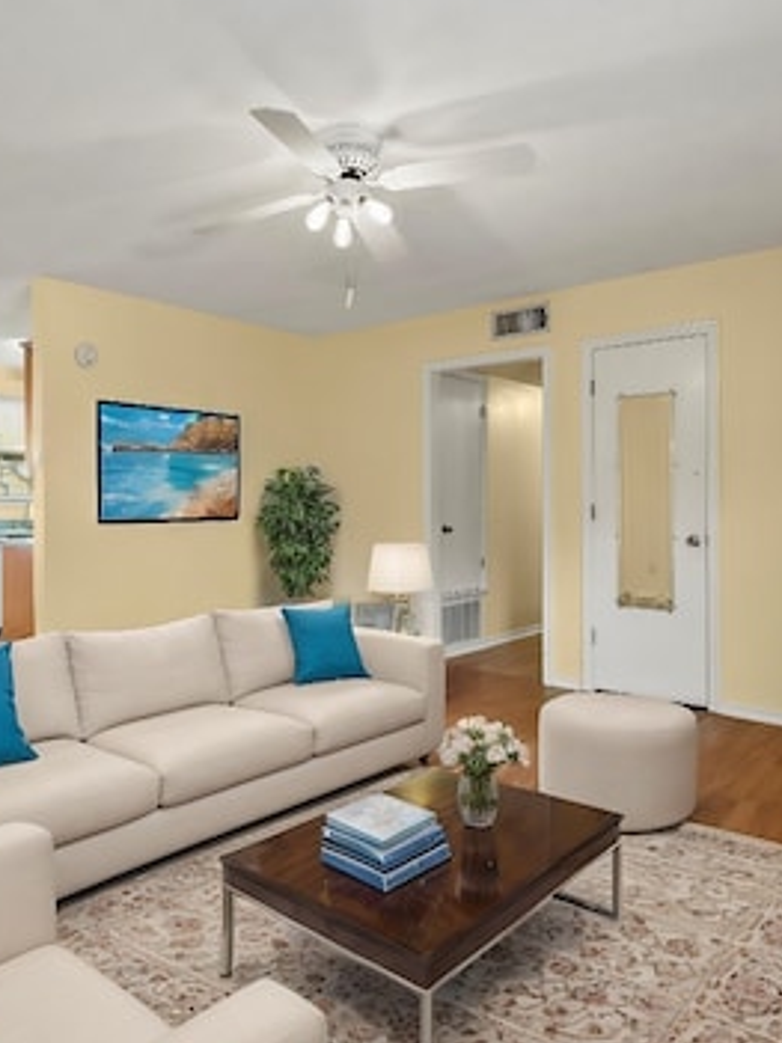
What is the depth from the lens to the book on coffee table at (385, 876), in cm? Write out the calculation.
Edges: (320, 856), (451, 856)
True size parallel to the image plane ≈ 32.4 cm
Apparent size = 451 - 320 = 131 px
Focal length ≈ 830 px
Depth = focal length × true size / apparent size = 830 × 32.4 / 131 = 205.3 cm
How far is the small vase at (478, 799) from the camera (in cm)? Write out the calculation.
Edges: (478, 772), (478, 829)
True size parallel to the image plane ≈ 15.7 cm
Apparent size = 829 - 772 = 57 px
Depth = focal length × true size / apparent size = 830 × 15.7 / 57 = 228.6 cm
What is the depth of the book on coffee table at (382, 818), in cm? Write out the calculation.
Edges: (324, 831), (440, 826)
True size parallel to the image plane ≈ 29.9 cm
Apparent size = √((440 - 324)² + (831 - 826)²) = 116 px
Depth = focal length × true size / apparent size = 830 × 29.9 / 116 = 213.9 cm
